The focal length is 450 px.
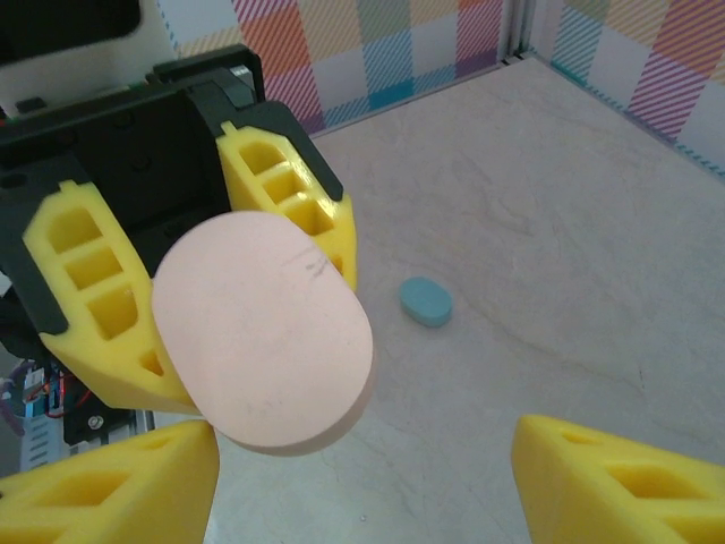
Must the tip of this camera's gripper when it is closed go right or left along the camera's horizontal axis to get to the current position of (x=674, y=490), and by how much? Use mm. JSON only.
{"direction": "right", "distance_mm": 47}

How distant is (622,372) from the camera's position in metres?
0.415

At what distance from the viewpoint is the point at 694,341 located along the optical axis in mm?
423

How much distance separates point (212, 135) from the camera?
0.127 meters

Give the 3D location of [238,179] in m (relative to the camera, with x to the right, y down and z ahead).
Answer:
(-0.033, -0.026, 0.124)

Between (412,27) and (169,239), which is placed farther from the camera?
(412,27)

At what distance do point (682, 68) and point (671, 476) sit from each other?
0.672 meters

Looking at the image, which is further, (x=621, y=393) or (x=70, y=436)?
(x=70, y=436)

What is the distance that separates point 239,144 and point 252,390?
0.073 m

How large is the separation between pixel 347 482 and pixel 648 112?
2.064 feet

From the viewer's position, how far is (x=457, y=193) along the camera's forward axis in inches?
22.96

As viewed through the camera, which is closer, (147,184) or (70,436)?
(147,184)

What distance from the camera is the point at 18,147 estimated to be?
0.115 meters

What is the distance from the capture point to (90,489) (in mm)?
72

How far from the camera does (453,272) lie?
0.510 m

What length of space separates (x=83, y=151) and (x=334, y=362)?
0.098 m

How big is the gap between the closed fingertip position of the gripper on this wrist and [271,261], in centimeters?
4.4

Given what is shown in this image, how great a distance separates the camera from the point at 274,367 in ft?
0.283

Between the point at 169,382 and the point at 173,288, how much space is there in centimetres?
2.1

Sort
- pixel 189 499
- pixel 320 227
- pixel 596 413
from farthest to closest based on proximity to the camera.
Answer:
pixel 596 413, pixel 320 227, pixel 189 499

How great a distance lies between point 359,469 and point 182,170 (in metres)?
0.331

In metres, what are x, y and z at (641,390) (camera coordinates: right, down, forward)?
(0.260, 0.107, 0.403)

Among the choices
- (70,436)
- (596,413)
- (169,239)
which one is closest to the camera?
(169,239)

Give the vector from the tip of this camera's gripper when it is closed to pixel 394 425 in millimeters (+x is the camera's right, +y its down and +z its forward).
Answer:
(34, 107, 324)

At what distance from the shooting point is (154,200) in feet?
0.493

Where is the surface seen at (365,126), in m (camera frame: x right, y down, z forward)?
(0.013, -0.231, 0.698)

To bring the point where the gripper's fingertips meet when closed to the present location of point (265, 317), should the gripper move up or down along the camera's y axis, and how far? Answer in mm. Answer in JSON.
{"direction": "up", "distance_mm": 26}
